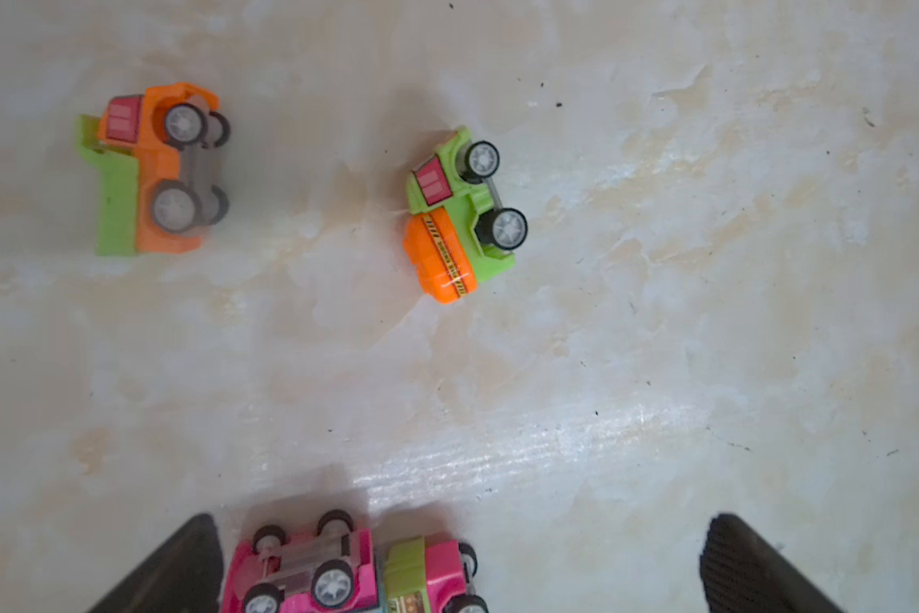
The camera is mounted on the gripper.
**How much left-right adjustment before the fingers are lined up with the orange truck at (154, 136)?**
8.5 centimeters to the left

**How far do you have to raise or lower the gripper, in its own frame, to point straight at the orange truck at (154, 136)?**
4.2 centimeters up

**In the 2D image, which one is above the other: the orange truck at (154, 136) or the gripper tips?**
the orange truck at (154, 136)

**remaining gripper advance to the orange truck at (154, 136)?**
8.5 centimeters

